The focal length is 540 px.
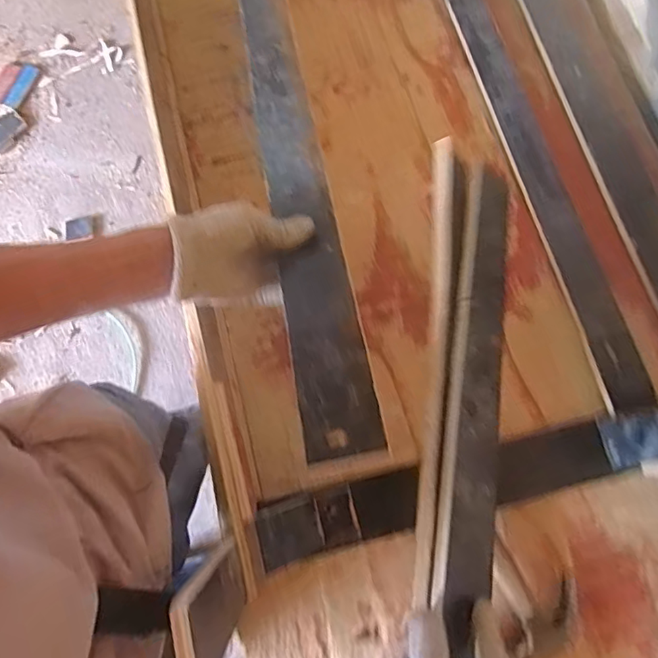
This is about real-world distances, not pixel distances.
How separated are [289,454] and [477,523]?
35.7 centimetres

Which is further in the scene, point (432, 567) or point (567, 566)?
point (567, 566)

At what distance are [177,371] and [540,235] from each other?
1.026m

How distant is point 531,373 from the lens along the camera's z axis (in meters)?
0.834

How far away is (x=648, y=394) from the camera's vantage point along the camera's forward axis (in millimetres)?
759

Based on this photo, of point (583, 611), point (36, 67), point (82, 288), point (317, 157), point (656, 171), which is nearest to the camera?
point (82, 288)

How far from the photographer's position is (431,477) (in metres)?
0.511

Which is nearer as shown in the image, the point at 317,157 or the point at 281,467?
the point at 317,157

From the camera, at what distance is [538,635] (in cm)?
74.1

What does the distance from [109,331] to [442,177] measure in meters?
1.203

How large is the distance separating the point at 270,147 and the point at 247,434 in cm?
43.8

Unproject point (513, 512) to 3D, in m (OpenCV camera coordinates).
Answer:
(0.242, 0.238, 0.774)

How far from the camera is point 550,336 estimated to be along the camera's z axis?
0.839 meters

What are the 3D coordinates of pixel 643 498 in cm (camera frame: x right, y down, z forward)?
(40.9, 21.6, 77.5)

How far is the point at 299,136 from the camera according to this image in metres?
0.544

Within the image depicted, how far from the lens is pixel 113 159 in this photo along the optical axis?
1613 mm

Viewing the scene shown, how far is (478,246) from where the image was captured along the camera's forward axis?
618 millimetres

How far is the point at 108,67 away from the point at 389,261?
4.688 ft

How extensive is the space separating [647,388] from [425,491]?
1.390 ft

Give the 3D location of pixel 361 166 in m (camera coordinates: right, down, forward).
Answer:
(0.052, -0.275, 0.886)

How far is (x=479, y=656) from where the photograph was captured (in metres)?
0.446

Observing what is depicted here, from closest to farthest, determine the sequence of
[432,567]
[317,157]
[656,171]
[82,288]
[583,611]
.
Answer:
[82,288] → [432,567] → [317,157] → [583,611] → [656,171]

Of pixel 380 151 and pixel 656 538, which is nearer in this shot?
pixel 656 538
